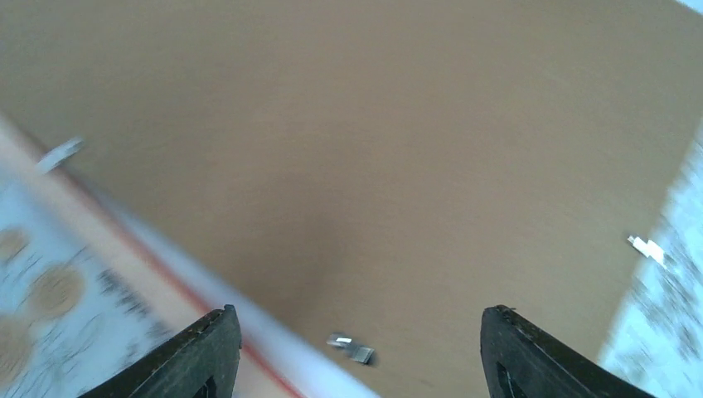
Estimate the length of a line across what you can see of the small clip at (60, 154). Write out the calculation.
Physical span ≈ 2.8 cm
Edges: (38, 169), (81, 140)
Span in the image = √((81 - 38)² + (169 - 140)²) = 52 px
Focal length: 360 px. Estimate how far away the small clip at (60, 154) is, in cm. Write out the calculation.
Distance from the camera = focal length × physical span / span in the image = 360 × 2.8 / 52 = 19.4 cm
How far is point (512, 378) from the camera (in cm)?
7.8
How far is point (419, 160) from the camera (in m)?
0.203
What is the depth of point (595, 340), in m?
0.182
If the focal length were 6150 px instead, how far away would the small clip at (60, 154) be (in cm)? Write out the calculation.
Distance from the camera = focal length × physical span / span in the image = 6150 × 2.8 / 52 = 331.2 cm
